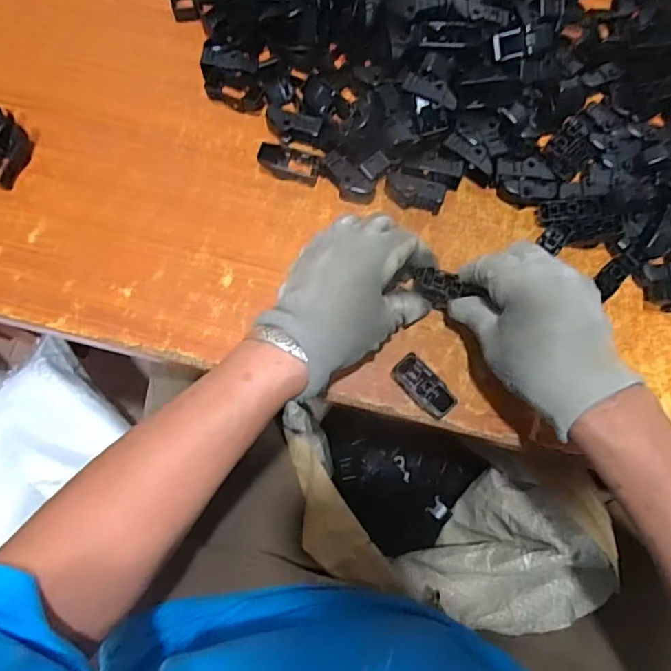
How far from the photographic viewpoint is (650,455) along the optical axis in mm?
274

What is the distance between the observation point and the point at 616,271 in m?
0.40

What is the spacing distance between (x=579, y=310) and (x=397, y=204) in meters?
0.18

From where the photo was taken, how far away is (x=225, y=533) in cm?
43.3

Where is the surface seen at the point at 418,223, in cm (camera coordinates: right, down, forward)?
(6.9, -9.3, 42.5)

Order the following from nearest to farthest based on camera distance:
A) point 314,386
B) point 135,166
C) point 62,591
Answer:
point 62,591, point 314,386, point 135,166

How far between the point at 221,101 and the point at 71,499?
1.117 feet

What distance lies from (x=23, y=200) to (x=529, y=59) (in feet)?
1.42

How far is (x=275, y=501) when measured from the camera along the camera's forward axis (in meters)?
0.48

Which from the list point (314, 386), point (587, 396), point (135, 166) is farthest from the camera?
point (135, 166)

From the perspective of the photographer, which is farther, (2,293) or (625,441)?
(2,293)

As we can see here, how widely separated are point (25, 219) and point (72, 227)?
0.04 m

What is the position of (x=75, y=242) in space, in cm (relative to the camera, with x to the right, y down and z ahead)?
(-20.9, -7.5, 41.3)

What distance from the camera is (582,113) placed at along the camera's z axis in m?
0.44

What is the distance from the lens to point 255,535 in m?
0.45

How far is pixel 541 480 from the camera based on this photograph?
45.0cm

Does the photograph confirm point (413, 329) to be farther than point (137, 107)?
No

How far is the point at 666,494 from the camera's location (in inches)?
10.75

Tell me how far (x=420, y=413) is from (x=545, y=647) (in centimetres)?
23.5

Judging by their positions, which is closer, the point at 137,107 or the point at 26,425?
the point at 137,107

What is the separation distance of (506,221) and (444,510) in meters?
0.31

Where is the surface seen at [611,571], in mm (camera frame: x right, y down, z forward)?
(227, 194, 427)

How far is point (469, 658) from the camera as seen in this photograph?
13.15 inches
